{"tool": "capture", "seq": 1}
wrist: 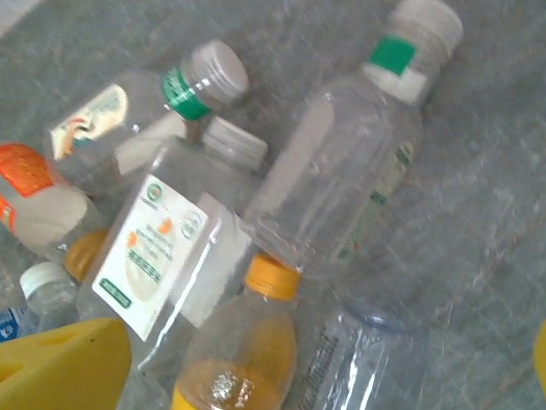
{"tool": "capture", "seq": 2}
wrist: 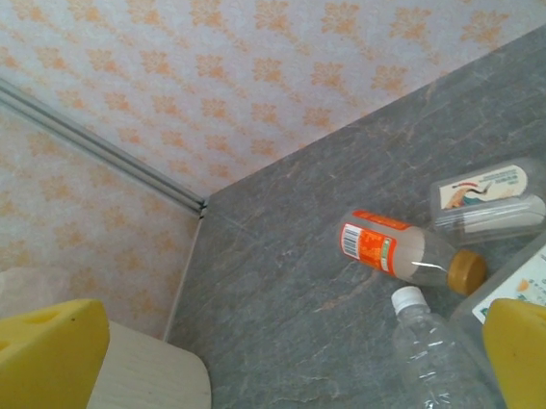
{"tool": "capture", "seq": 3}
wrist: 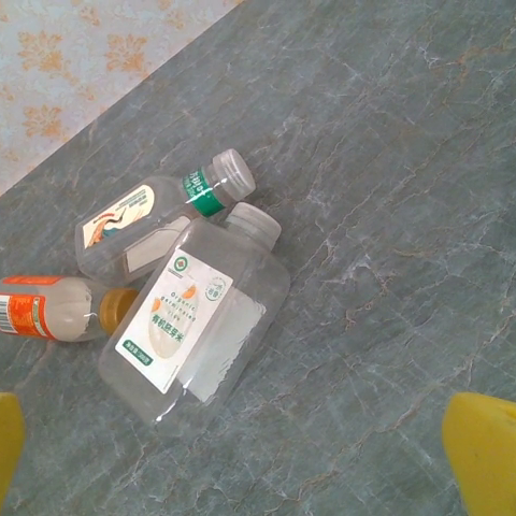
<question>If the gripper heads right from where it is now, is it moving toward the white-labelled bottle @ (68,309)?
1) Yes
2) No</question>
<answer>2) No</answer>
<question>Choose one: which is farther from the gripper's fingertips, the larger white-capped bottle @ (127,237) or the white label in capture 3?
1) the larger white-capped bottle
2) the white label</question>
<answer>1) the larger white-capped bottle</answer>
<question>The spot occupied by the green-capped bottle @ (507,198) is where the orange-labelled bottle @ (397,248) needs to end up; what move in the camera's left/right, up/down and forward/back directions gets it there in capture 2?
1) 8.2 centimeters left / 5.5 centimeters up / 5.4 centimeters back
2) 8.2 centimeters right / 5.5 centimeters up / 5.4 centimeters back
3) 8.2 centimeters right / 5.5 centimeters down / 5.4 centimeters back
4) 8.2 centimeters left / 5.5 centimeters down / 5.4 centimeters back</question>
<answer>2) 8.2 centimeters right / 5.5 centimeters up / 5.4 centimeters back</answer>
